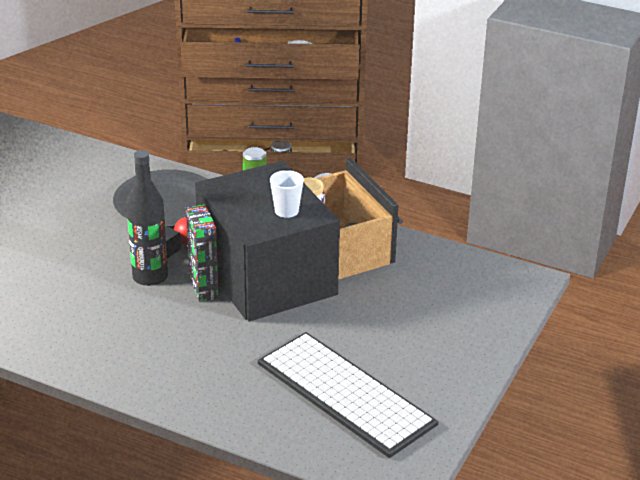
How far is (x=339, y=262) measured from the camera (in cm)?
279.3

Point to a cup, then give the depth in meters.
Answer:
(286, 192), 2.657 meters

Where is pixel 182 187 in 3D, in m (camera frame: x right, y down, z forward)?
(-0.322, -0.123, 3.128)

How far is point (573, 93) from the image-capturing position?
12.970 feet

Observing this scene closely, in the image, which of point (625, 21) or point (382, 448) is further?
point (625, 21)

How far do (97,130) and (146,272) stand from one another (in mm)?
2295

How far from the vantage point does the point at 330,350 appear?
2.628 meters

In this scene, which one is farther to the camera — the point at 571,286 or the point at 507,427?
the point at 571,286

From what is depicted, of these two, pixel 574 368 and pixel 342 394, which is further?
pixel 574 368

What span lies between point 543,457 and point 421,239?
0.932 meters

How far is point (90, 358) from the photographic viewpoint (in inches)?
103.13

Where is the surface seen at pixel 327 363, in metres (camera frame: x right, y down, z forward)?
(0.015, 0.240, 2.595)

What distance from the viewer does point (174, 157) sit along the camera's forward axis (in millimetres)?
4842

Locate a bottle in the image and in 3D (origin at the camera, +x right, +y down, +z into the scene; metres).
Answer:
(146, 226), at (-0.355, -0.028, 2.732)

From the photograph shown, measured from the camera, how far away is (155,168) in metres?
3.204

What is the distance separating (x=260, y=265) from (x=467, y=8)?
1.906m

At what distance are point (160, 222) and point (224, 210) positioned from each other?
0.138 m

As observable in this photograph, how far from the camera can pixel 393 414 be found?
2475mm

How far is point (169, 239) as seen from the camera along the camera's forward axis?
287.9cm
